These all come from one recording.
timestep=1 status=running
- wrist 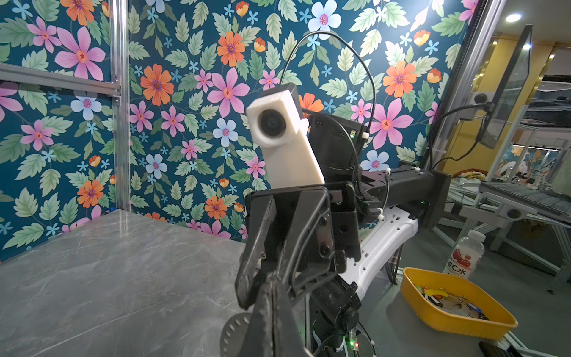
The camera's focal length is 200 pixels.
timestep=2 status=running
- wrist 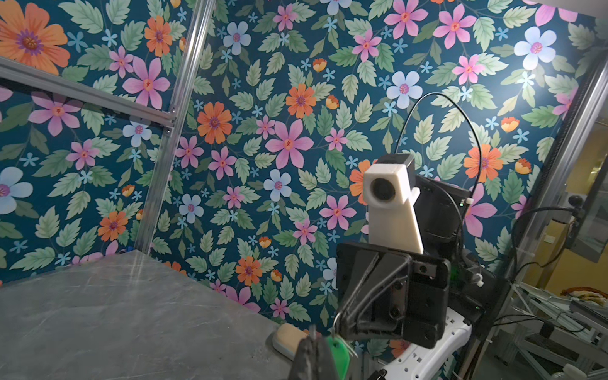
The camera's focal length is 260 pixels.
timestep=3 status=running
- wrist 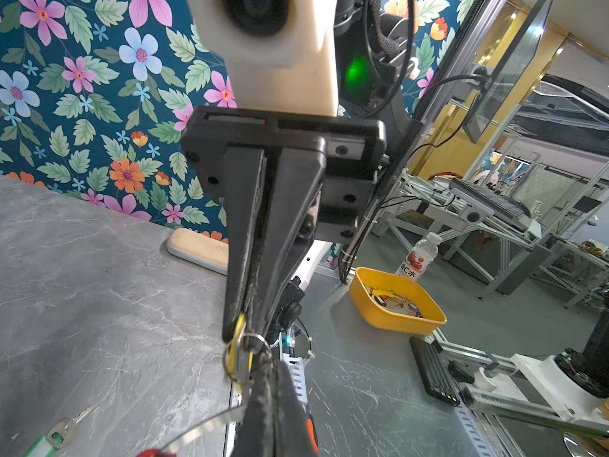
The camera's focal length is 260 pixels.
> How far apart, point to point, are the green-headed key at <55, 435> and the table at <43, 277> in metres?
0.248m.
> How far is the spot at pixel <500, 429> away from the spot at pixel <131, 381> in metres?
0.716m.
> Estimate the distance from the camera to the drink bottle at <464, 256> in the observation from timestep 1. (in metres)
0.658m.
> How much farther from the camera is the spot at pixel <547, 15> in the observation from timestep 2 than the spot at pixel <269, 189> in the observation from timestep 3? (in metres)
0.470m.
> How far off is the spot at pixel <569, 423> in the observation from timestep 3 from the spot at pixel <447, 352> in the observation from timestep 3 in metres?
0.273m.
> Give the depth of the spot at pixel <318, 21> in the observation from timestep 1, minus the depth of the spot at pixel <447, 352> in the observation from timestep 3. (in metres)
-0.126m.
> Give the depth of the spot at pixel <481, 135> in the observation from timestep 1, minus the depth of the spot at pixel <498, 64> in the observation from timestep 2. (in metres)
-0.195m.
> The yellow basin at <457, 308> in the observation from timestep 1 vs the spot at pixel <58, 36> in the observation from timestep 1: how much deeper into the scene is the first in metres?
0.076m.
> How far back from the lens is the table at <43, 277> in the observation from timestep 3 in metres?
0.380m.
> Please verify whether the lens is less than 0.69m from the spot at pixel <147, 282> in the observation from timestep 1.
Yep.
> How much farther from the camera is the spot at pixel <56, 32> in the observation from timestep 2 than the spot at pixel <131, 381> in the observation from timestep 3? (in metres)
0.199m.
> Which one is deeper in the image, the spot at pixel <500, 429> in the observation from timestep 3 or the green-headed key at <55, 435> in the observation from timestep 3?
The spot at pixel <500, 429> in the observation from timestep 3.
